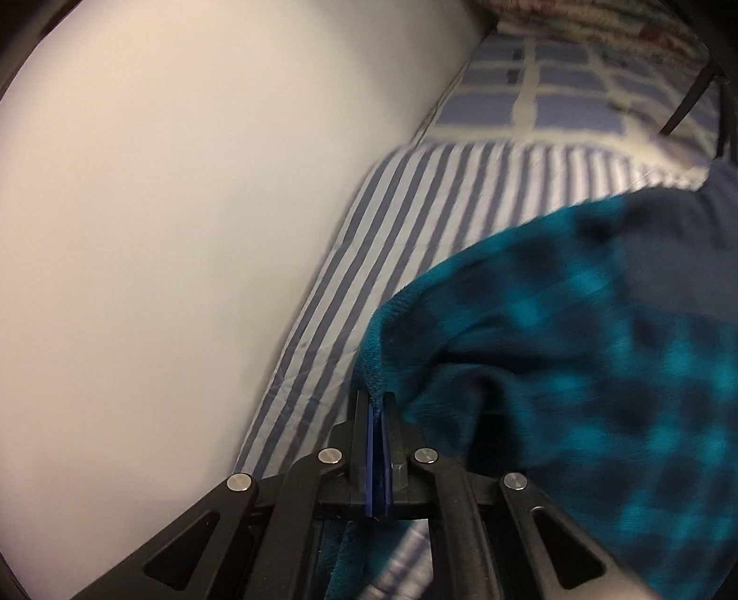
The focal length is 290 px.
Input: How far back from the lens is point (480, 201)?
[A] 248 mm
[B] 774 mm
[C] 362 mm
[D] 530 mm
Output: A
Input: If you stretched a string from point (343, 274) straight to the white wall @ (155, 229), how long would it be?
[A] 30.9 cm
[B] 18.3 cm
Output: B
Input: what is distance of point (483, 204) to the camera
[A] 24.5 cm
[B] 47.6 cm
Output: A
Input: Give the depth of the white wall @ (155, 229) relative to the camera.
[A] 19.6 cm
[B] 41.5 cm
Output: A
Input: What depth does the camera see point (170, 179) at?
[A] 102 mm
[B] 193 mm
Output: B
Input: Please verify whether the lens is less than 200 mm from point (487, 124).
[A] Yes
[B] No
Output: B
